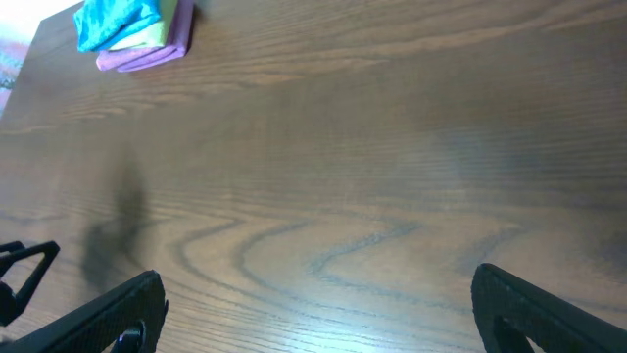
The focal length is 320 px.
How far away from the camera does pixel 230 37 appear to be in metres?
0.474

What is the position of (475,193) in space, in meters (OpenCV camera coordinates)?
(0.140, 0.016, 0.269)

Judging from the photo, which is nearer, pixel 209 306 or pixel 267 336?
pixel 267 336

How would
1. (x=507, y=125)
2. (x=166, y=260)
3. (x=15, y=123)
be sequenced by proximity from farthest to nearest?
(x=15, y=123) → (x=166, y=260) → (x=507, y=125)

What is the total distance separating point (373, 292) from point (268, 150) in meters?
0.197

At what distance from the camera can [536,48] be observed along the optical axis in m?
0.281

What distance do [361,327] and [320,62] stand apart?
29.2 cm

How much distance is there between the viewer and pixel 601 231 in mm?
227

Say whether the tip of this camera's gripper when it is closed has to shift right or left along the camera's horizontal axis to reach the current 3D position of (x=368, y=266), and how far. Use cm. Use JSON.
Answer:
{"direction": "right", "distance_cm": 5.4}

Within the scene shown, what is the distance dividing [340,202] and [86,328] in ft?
0.878

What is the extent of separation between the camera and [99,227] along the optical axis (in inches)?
19.06

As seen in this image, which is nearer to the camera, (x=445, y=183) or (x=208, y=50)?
(x=445, y=183)

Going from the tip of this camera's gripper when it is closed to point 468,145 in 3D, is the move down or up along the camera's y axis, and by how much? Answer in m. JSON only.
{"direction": "up", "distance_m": 0.061}

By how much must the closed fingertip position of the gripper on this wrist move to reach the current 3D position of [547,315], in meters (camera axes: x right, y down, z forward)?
(0.049, -0.006, -0.030)

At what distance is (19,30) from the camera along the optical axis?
0.899 meters

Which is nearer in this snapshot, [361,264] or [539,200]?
[539,200]

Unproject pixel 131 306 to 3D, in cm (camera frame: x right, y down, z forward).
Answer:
(-4.5, 3.3, 8.0)

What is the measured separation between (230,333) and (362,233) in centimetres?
17.8

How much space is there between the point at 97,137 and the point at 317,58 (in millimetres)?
431

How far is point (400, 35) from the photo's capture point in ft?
1.134

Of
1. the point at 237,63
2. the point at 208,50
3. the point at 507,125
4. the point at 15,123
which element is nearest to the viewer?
the point at 507,125

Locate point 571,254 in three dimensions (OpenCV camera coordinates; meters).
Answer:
(0.191, 0.058, 0.230)

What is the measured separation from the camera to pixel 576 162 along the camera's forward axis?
244 millimetres

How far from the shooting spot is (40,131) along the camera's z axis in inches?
26.12

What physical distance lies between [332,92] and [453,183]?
6.54 inches

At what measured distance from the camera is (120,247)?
0.449 meters

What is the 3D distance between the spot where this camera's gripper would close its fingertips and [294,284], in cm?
23.6
